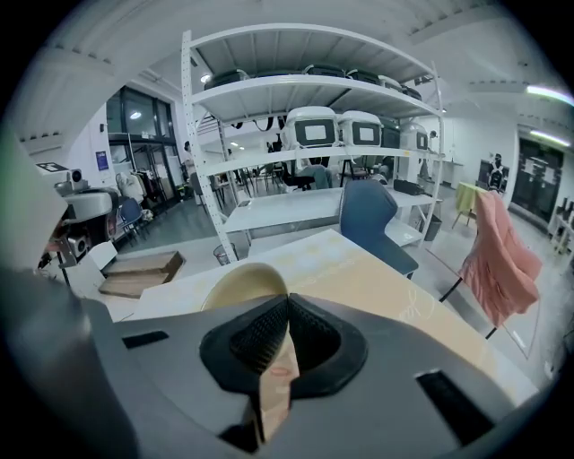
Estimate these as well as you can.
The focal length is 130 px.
In this photo, of pixel column 345, row 199 and pixel column 246, row 128, the more distant one is pixel column 246, row 128.
Behind pixel column 198, row 308, at a greater camera distance, sits the blue chair located at column 371, row 215, by 611mm.
The depth of pixel column 379, row 151 is 727mm.
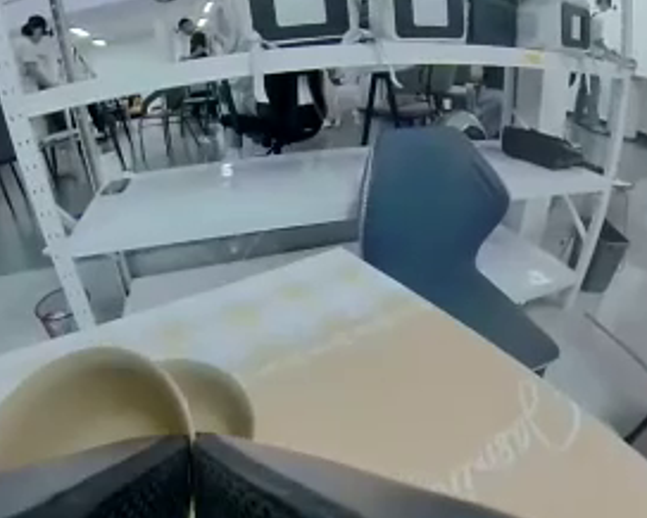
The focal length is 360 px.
In this photo, of pixel column 127, row 469 and the resting bowl located at column 212, row 395, the more distant one is the resting bowl located at column 212, row 395.
Behind pixel column 246, row 217, at a greater camera distance, sits pixel column 396, row 96, by 1021mm.
The depth of pixel column 405, row 466 is 236mm.
